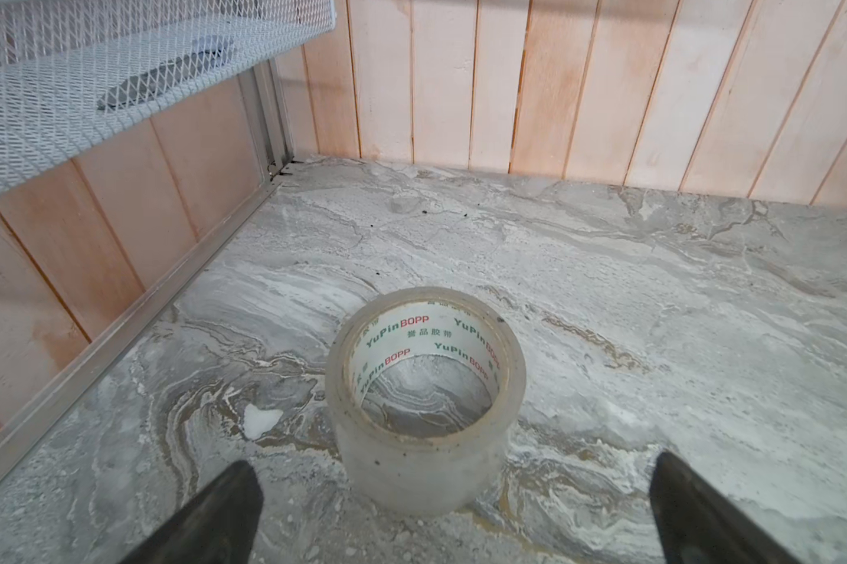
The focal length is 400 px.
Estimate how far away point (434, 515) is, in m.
0.180
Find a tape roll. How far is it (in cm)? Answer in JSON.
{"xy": [423, 475], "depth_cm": 15.9}
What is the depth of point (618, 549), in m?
0.176
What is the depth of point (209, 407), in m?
0.219
